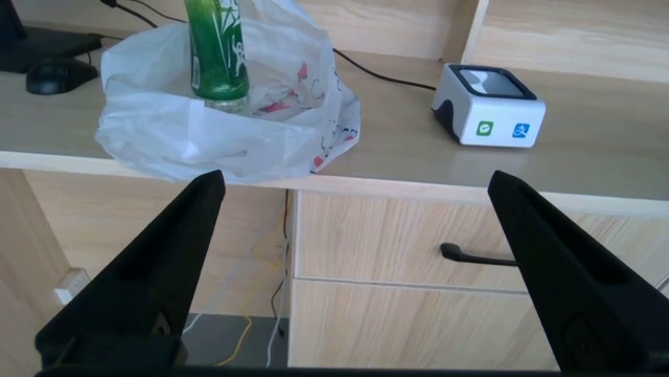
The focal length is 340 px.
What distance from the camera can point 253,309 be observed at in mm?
1089

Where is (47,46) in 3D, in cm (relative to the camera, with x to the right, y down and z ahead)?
(-42.0, -22.5, 49.6)

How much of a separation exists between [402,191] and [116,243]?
0.939 metres

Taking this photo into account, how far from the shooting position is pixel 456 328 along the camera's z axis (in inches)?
17.10

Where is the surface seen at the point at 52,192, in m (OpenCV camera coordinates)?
(-0.703, -0.018, 0.848)

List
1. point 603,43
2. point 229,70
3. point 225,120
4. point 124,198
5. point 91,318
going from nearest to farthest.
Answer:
point 91,318 < point 225,120 < point 229,70 < point 603,43 < point 124,198

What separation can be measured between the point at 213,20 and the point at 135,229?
751 mm

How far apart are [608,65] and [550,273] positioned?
32.76 inches

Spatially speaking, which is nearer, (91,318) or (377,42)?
(91,318)

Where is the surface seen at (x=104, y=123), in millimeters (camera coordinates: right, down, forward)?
(-178, -59, 262)

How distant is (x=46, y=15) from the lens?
2.123 feet

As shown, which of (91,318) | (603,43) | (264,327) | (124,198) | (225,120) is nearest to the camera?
(91,318)

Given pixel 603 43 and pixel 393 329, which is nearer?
pixel 393 329

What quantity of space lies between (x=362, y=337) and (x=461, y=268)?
16.6 cm

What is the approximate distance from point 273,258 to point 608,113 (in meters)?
0.786

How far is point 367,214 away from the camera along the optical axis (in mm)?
317

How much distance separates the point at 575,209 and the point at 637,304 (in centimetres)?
28.2

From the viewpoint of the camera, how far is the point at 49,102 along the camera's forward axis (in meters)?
0.377

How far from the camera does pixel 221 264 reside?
0.974 metres

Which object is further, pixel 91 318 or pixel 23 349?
pixel 23 349

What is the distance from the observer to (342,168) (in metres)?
0.329

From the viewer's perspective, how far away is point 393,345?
0.454 metres

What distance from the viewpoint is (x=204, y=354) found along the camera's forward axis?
3.336 feet
